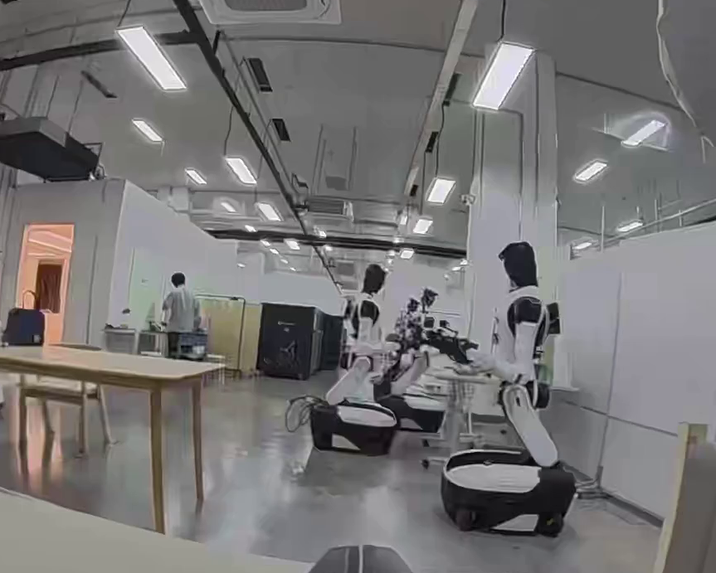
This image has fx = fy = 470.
- In this photo, does the spot at [367, 425] lie less than 670 centimeters from the point the shot was taken from? True or false?
= True.
- Work out how far the spot at [401, 12] is from the camera's viewpoint. In cm, please.
= 548
- What's the z-distance of the spot at [636, 257] from the camera? In cm, please.
= 278
